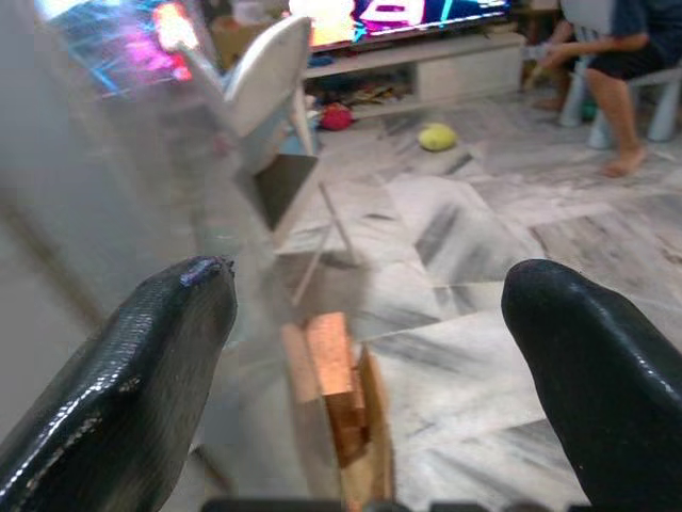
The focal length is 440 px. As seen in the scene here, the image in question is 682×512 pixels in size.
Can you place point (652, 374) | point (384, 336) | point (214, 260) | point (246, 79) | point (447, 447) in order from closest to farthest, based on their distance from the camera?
point (652, 374) → point (214, 260) → point (246, 79) → point (447, 447) → point (384, 336)

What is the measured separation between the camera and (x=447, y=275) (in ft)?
4.27

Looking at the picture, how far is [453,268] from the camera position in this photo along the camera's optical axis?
1322 millimetres

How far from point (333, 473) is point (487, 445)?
0.41 meters

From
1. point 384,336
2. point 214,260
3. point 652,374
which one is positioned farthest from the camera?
point 384,336

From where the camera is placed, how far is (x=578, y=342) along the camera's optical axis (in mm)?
76

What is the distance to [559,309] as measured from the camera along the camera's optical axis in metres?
0.08

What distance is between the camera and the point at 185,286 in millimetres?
77

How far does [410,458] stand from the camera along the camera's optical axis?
35.05 inches

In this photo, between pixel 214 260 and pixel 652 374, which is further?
pixel 214 260

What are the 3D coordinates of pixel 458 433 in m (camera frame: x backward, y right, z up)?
(-0.916, 0.247, -0.379)

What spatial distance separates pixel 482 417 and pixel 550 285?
3.133 feet

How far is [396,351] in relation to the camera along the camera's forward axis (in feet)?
3.62

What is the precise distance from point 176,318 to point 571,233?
59.79 inches

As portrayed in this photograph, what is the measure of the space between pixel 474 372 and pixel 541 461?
230mm

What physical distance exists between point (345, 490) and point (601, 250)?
1016mm

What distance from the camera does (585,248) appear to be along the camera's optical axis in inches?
51.68

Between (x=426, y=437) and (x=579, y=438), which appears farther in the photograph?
(x=426, y=437)

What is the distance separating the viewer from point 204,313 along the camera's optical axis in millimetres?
83

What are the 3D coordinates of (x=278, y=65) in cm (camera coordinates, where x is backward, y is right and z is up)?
(-84.7, -12.5, 37.1)

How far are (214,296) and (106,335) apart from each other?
2.6 cm

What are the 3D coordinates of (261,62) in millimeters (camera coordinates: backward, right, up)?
(-755, -141, 337)

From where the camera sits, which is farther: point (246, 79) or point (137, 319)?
point (246, 79)
